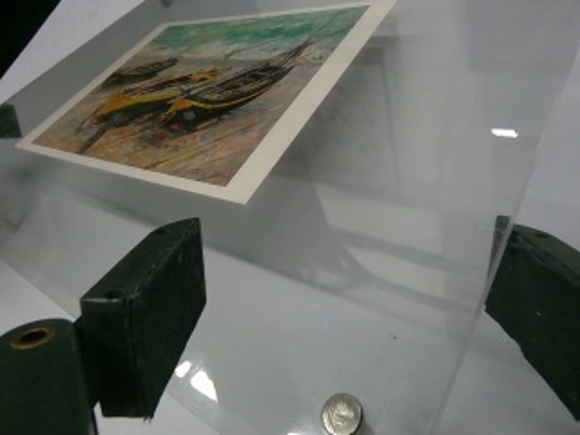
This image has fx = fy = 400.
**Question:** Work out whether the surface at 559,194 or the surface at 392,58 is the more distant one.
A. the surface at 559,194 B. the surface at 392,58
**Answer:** B

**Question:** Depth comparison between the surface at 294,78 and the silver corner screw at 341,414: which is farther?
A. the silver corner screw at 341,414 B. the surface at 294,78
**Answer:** B

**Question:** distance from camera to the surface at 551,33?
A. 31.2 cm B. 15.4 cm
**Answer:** B

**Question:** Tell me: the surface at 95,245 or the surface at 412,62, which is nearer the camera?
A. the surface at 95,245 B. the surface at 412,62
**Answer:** B

